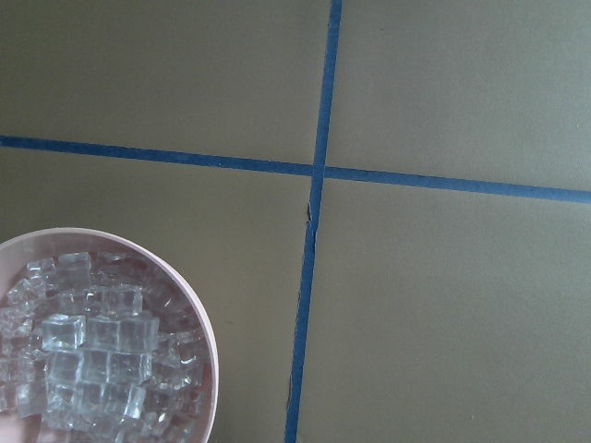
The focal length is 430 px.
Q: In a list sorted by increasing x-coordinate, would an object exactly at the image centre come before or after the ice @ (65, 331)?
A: after
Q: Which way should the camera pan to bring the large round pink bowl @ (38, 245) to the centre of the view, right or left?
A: left
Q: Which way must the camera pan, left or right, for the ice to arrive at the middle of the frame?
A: left
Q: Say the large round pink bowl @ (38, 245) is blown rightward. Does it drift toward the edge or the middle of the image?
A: the middle
